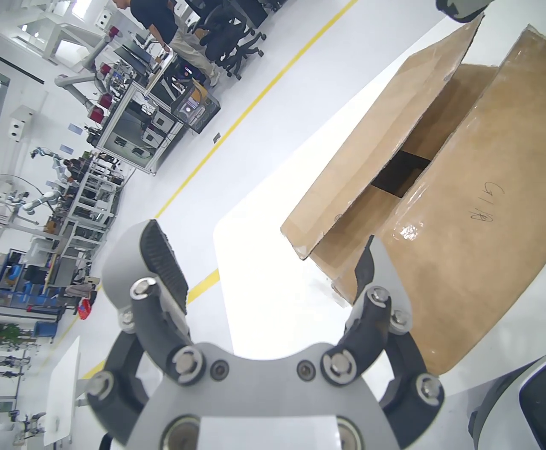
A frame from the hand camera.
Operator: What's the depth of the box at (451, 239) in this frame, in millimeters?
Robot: about 177 mm
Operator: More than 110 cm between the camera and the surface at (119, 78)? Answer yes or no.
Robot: yes
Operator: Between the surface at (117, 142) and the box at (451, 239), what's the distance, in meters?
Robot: about 3.883 m
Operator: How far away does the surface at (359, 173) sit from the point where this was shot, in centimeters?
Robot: about 20.5 cm
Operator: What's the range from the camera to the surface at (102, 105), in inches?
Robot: about 120.1 in
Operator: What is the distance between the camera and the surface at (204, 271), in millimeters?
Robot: about 1699 mm
